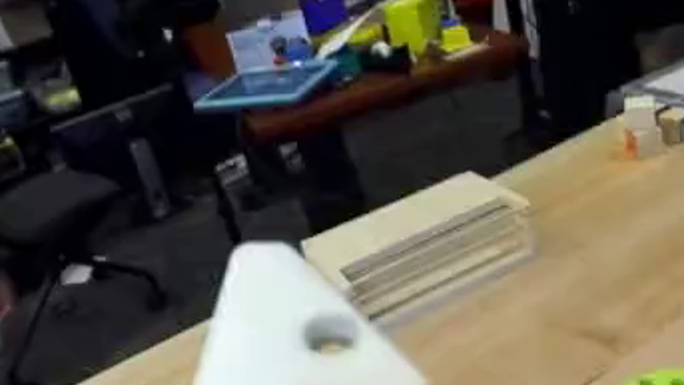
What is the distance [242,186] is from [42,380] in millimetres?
1210

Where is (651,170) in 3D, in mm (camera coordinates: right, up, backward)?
(322, 22, -727)

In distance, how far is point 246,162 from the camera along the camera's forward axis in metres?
3.263

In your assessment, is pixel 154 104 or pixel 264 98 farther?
pixel 154 104

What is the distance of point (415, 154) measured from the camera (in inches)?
128.24

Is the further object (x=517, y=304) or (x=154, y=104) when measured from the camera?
(x=154, y=104)

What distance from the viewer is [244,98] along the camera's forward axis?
5.581 feet

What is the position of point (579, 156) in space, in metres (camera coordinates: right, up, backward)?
(0.270, 0.040, -0.801)

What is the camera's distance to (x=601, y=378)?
487 mm

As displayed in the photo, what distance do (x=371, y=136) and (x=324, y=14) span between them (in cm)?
158.2

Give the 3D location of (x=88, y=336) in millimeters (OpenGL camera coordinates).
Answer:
(-840, -478, -2584)

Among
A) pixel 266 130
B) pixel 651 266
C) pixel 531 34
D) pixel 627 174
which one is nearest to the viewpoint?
pixel 651 266

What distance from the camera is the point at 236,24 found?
1.972 meters

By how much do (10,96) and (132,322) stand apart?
1.745 meters

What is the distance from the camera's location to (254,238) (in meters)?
2.845

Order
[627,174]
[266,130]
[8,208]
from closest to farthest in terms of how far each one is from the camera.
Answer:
1. [627,174]
2. [266,130]
3. [8,208]

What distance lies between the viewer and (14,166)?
9.409ft

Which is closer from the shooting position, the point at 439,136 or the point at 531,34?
the point at 531,34

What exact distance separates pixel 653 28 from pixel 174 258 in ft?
6.766

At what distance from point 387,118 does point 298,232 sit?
119.0cm

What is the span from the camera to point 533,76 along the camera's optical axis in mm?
2970

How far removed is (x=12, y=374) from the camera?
241.2 centimetres

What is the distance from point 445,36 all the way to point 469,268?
4.009 feet
